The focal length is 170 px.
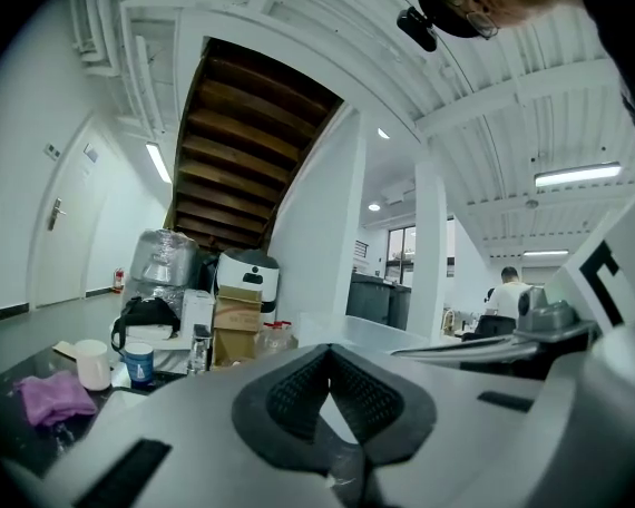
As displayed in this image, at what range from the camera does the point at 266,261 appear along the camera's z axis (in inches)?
57.49

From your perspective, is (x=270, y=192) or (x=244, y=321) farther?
(x=270, y=192)

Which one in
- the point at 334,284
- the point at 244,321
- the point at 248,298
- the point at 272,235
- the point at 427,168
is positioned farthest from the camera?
the point at 272,235

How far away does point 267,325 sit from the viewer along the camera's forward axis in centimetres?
109.6

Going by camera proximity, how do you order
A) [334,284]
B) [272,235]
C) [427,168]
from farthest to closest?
[272,235], [427,168], [334,284]

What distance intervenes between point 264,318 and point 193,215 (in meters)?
1.680

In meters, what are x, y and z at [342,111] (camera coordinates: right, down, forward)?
(0.230, -1.436, 1.409)

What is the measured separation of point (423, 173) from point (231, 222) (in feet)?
7.815

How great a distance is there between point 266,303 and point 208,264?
1.109 m

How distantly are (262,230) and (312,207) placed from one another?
1107mm

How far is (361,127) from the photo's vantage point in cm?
116.2

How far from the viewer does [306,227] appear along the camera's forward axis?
1.483 m

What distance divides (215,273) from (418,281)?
1.798 meters

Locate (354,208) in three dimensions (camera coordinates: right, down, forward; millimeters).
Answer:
(235, -289, 1039)

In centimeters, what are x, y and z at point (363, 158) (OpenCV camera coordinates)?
(33.2, -70.9, 113.1)

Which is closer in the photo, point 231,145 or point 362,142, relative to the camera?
point 362,142

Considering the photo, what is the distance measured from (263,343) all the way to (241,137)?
1.789 metres

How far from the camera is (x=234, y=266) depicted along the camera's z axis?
1.295 m

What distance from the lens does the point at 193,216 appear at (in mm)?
2018

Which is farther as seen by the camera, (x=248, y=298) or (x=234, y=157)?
(x=234, y=157)

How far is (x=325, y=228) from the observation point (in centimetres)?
118.7

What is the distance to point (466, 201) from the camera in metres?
2.160

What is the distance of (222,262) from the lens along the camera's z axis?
1.336 meters
